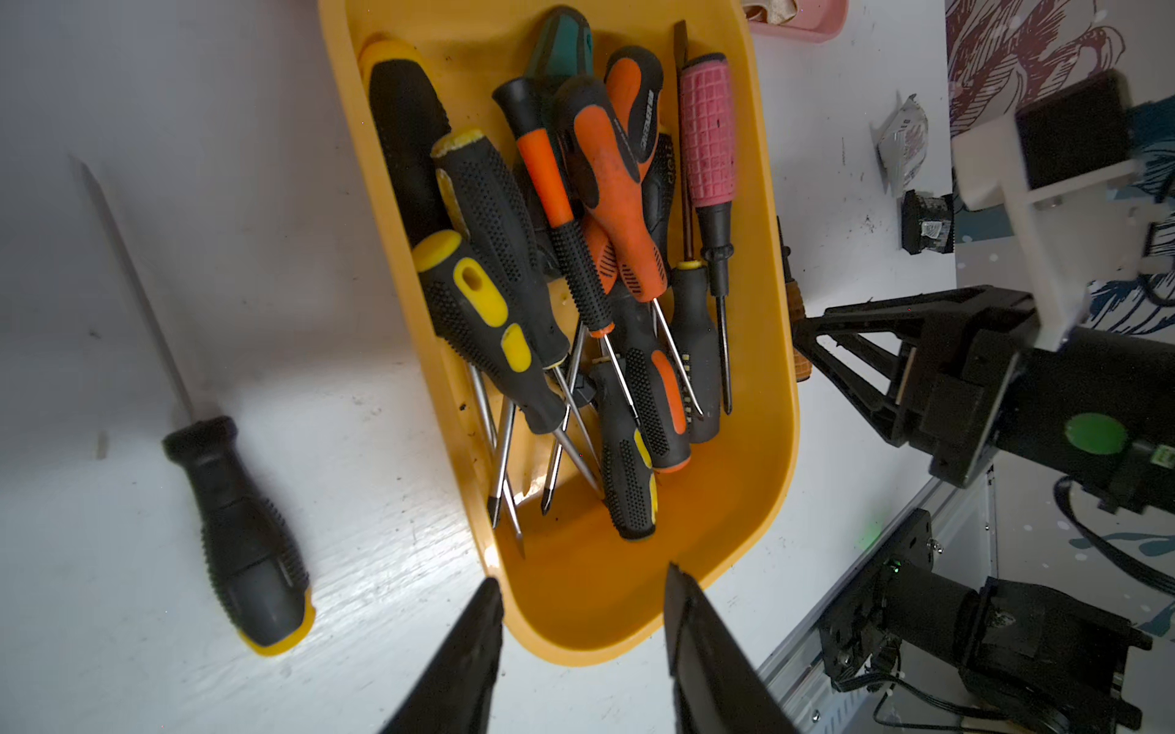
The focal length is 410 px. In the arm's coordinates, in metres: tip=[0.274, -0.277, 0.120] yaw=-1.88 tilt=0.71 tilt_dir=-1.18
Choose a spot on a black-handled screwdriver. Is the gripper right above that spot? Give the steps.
Black-handled screwdriver: at (259, 577)
Going straight down, the gripper lands at: (456, 473)
Offset right in the picture ~ -0.068 m
Offset up in the picture ~ -0.015 m
Picture right, in the arm's axes = (cos(yaw), sin(yaw)) = (cos(-1.88), sin(-1.88)) = (-0.304, -0.953)
Picture up, in the arm's axes = (-sin(yaw), cos(yaw)) = (0.953, -0.304)
Move = offset right * picture right + offset up * picture up = -0.068 * (-0.304, -0.953) + (-0.015) * (0.953, -0.304) = (0.006, 0.069) m
Goal = tip + move = (0.274, -0.277) + (0.006, 0.069) = (0.280, -0.208) m
Distance to move = sqrt(0.006**2 + 0.069**2) = 0.069 m
Lined up (within 0.02 m)? 0.069 >= 0.02, so no
